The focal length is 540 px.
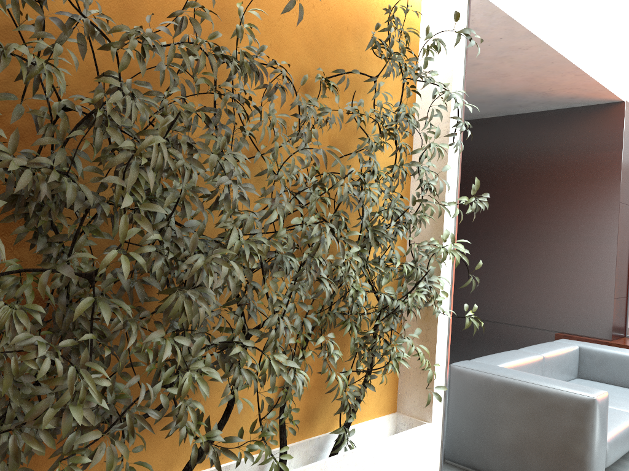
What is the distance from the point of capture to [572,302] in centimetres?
568

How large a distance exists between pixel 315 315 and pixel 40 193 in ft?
5.21

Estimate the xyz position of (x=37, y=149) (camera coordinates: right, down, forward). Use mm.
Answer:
(-926, -286, 1820)

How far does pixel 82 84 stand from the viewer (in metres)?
1.92

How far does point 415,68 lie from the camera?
272cm

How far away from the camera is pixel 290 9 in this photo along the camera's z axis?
2.13 metres

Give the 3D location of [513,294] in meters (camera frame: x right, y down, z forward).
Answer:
(2.24, 0.66, 6.13)

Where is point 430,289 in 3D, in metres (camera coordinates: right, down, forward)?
(0.61, 0.28, 2.87)

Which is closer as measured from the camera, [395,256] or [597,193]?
[395,256]

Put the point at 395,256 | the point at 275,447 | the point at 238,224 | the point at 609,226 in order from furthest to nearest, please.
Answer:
the point at 609,226 > the point at 395,256 > the point at 275,447 > the point at 238,224

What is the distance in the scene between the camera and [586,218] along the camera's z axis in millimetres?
5629

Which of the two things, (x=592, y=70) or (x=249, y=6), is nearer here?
(x=249, y=6)

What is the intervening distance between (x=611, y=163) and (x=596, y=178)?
0.65ft

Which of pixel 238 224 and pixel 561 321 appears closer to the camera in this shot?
pixel 238 224

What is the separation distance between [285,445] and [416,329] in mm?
933

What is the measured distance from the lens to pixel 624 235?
5.58 meters

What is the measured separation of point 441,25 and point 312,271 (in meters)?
1.97

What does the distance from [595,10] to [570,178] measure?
1.70 meters

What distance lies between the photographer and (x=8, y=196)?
1487 millimetres

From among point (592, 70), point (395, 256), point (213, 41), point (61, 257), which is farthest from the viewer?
point (592, 70)

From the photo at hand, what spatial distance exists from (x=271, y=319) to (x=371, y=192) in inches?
36.8

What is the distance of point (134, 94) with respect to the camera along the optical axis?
1828 millimetres

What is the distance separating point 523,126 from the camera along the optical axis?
6.15 metres
